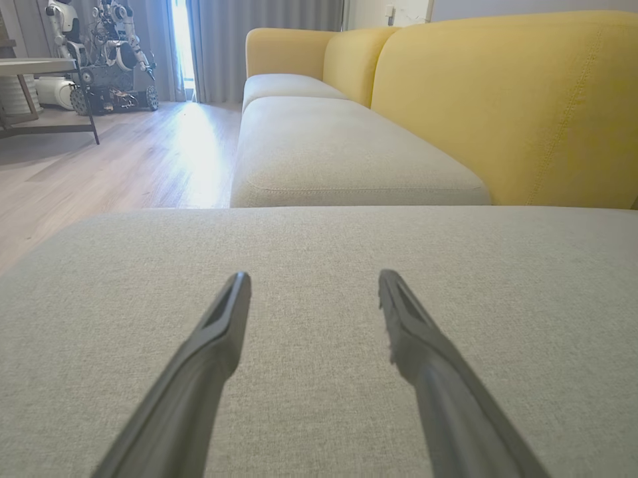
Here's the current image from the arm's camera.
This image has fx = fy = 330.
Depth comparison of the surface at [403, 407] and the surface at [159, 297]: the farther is the surface at [159, 297].
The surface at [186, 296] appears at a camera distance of 28.3 cm.
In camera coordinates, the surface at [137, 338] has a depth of 24.1 cm.
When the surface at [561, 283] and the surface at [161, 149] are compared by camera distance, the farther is the surface at [161, 149].
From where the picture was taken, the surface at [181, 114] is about 286.9 cm away.
